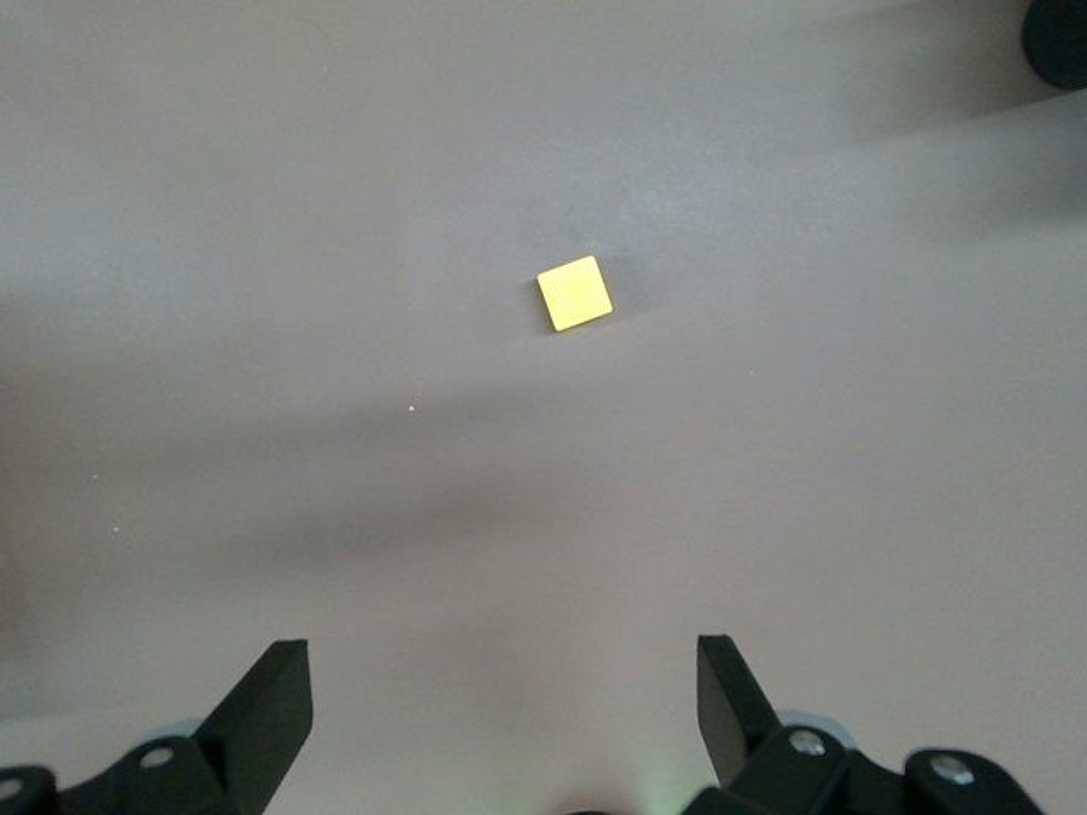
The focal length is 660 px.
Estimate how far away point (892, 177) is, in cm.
55.4
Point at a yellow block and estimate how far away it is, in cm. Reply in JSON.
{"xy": [574, 296], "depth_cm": 53.2}
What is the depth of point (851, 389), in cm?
58.9
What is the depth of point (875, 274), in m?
0.57
